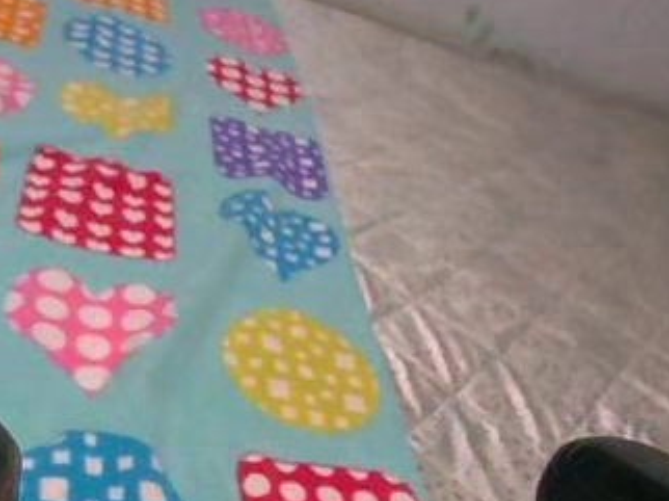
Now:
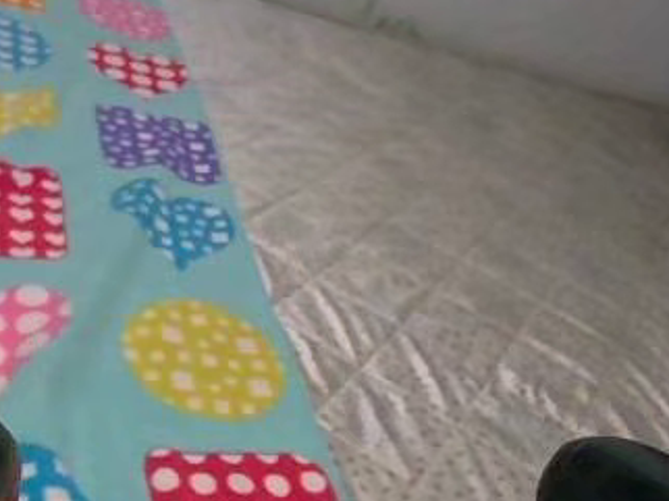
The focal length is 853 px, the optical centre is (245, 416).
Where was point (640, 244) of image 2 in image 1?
out of view
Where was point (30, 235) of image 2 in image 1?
[140, 236]
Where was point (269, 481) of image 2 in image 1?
[357, 496]
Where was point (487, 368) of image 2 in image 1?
[585, 405]
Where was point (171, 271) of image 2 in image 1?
[274, 281]
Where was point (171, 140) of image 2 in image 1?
[282, 154]
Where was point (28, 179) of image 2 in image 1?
[142, 183]
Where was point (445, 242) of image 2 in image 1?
[549, 274]
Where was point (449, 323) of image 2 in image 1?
[549, 356]
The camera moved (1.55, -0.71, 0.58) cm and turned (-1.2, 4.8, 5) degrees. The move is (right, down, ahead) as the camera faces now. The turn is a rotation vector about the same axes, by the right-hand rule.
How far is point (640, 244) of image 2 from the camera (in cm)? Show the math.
In image 1: out of view, so can't triangulate
Depth ≈ 122.4 cm
